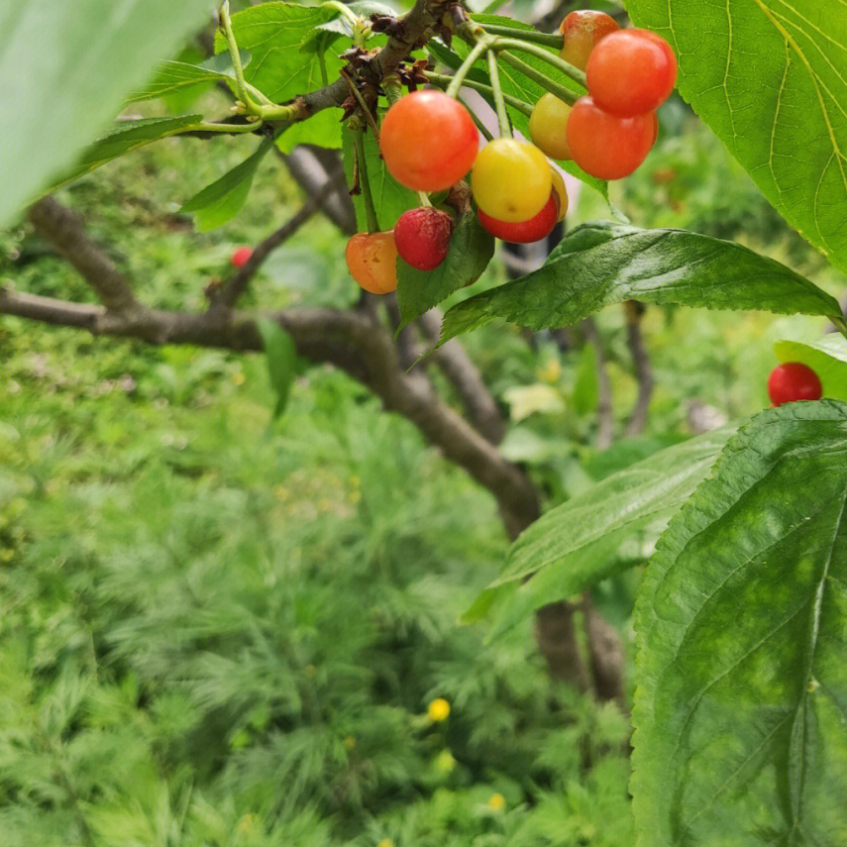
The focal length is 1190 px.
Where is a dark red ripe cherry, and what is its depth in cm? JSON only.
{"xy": [631, 71], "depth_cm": 21.3}
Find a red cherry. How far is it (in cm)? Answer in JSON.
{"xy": [429, 140], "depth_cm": 21.7}
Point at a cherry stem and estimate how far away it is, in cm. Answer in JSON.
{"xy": [365, 180], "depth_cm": 26.0}
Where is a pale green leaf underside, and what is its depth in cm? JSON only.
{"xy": [781, 49], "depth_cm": 23.4}
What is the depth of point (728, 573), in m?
0.22
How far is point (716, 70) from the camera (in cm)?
24.6
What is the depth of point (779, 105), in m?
0.24
